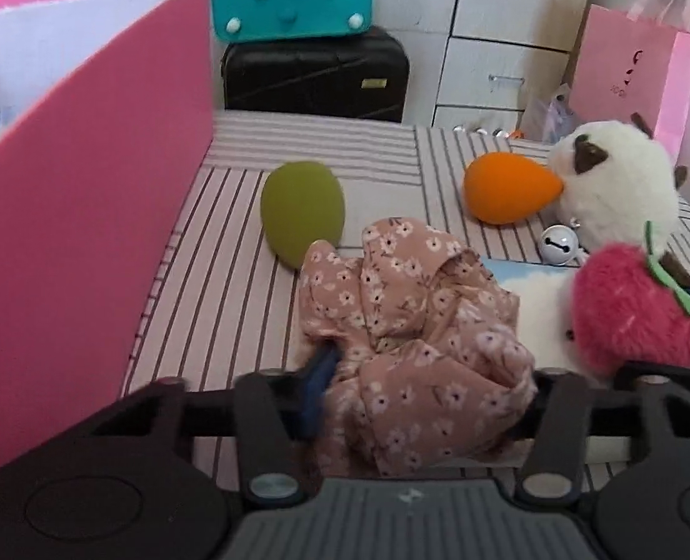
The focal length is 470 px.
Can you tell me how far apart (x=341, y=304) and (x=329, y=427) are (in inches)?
1.87

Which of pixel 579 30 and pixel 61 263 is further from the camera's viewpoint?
pixel 579 30

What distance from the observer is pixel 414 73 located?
0.993 meters

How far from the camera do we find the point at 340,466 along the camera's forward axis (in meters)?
0.109

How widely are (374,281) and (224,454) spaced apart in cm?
7.7

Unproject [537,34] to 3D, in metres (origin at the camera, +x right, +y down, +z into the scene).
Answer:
(0.445, -0.582, 0.926)

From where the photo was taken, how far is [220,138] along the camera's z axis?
0.281m

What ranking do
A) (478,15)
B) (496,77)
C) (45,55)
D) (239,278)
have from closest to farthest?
(239,278), (45,55), (478,15), (496,77)

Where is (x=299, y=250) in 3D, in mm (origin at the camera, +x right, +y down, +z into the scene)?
(-19, -12, 196)

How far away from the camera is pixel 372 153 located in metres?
0.280

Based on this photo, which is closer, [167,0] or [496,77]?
[167,0]

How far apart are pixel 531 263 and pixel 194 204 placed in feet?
0.575

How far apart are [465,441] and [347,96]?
78.7 cm

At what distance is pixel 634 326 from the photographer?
0.444 ft

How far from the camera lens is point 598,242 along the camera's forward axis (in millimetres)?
212

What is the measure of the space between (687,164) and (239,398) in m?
0.834

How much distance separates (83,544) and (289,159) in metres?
0.247

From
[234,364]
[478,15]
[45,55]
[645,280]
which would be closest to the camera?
[645,280]

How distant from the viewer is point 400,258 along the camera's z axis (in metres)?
0.147

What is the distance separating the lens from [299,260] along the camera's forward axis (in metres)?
0.198

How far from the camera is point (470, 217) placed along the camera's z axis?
0.802ft

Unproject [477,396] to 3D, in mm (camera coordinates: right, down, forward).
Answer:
(28, 25, 95)

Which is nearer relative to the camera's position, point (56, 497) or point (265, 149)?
point (56, 497)
